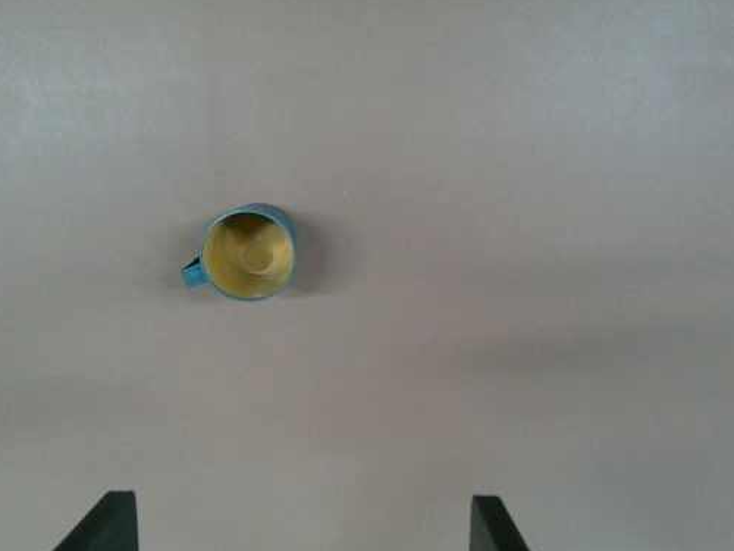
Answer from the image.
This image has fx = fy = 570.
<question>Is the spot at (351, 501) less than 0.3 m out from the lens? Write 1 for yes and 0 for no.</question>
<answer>0</answer>
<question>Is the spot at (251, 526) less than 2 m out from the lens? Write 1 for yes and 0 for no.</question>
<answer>1</answer>
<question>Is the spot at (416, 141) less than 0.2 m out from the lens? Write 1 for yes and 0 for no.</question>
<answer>0</answer>
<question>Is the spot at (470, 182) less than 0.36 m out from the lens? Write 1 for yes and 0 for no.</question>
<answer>0</answer>
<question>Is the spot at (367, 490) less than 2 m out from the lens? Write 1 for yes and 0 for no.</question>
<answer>1</answer>
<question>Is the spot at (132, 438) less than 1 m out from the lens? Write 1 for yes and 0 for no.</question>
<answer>1</answer>
